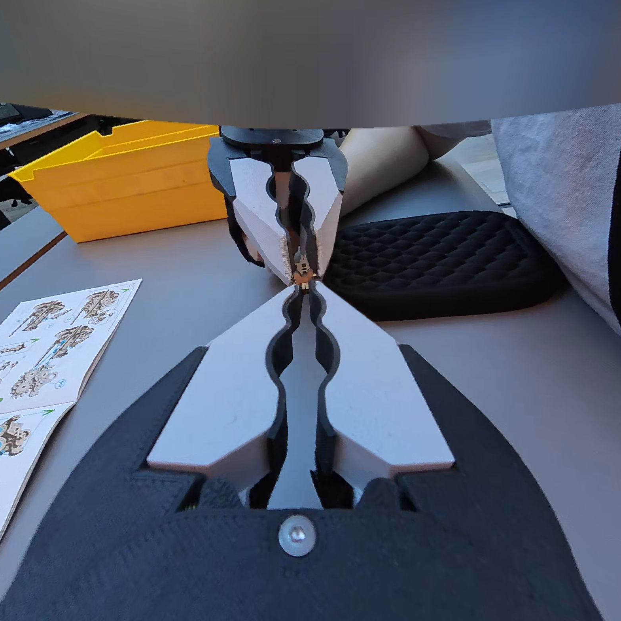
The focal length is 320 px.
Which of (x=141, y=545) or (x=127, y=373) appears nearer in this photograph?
(x=141, y=545)

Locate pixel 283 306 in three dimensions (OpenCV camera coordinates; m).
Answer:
(-0.010, -0.001, 0.114)

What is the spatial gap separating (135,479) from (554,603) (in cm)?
7.2

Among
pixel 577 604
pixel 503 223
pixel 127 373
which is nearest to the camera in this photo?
pixel 577 604

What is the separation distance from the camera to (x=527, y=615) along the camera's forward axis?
0.138 feet

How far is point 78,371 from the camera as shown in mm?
248

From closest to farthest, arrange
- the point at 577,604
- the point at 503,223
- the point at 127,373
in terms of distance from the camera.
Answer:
the point at 577,604 < the point at 127,373 < the point at 503,223

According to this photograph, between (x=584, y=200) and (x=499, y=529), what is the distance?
0.659 ft

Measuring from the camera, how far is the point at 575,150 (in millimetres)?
176

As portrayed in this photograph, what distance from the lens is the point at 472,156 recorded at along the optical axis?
45.6 cm

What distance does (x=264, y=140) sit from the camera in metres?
0.214

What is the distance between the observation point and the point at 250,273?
319 mm

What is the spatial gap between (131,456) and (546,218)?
25.6cm

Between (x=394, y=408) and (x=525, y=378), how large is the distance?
0.154 m

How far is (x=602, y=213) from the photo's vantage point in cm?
17.2

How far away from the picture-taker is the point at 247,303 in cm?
28.4

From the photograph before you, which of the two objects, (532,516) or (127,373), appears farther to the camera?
(127,373)

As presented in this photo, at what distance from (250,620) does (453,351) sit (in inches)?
7.72

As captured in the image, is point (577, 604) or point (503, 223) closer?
point (577, 604)

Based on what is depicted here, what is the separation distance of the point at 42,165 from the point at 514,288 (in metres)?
0.563

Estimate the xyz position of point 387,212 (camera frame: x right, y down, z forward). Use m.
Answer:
(0.086, -0.112, 0.364)

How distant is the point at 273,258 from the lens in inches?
6.49

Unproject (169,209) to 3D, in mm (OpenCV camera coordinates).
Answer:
(-185, -133, 414)
